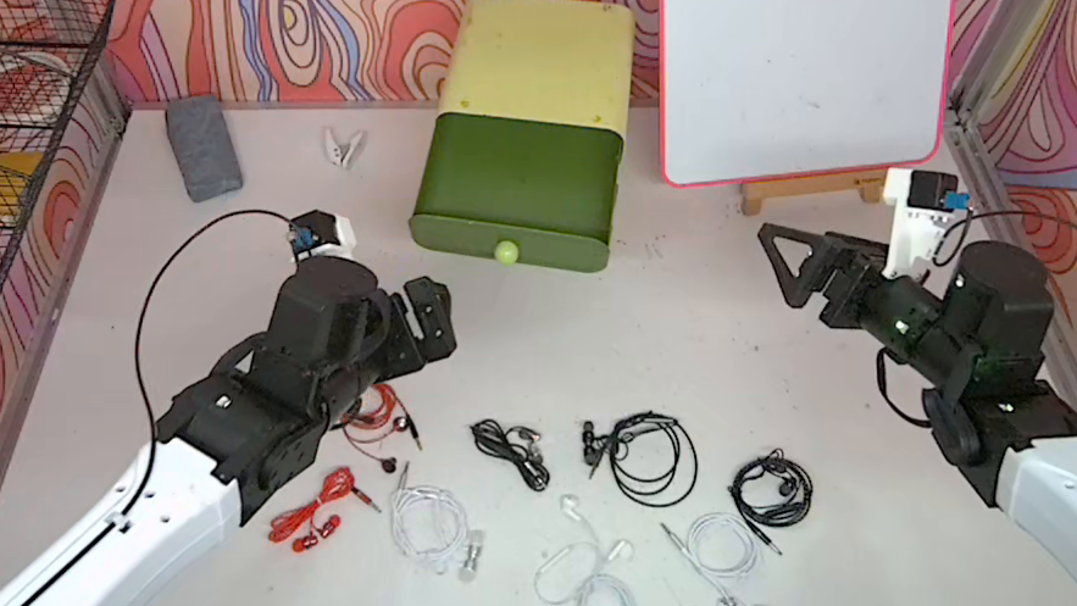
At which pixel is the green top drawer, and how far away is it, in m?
(523, 189), 0.940 m
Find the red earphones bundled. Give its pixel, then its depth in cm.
(339, 482), 88.4 cm
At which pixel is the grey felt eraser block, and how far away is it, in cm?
(198, 127), 116.6 cm
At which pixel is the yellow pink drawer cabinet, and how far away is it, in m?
(522, 55), 0.973 m
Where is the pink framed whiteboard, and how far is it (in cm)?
(797, 57), 102.7 cm
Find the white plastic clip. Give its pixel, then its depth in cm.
(336, 155), 114.2 cm
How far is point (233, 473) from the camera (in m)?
0.527
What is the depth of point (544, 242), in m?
0.855
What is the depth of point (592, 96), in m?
0.921
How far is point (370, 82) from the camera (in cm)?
123.7
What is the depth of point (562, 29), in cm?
98.6
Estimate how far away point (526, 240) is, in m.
0.869
